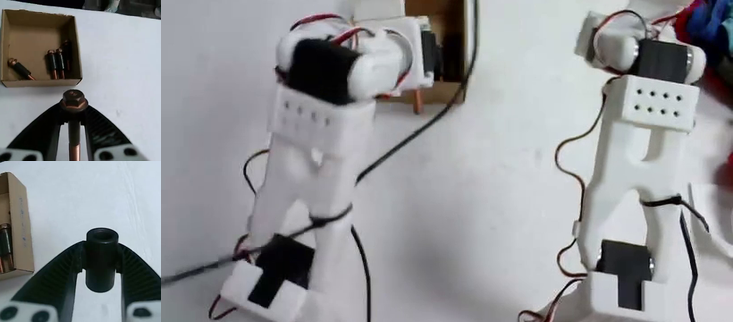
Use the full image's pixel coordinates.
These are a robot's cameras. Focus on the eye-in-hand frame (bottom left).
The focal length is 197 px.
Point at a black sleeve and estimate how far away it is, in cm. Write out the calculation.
Position in the image: (101, 262)
Edge pixels: (101, 292), (104, 228)
Size in pixels = √((104 − 101)² + (292 − 228)²) = 64 px
Actual size ≈ 4.3 cm
Depth = focal length × actual size ÷ size in pixels = 197 × 4.3 ÷ 64 = 13.2 cm
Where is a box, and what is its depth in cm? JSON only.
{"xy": [20, 224], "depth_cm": 29.6}
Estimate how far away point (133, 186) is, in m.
0.336
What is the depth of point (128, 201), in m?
0.328
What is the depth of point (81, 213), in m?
0.331
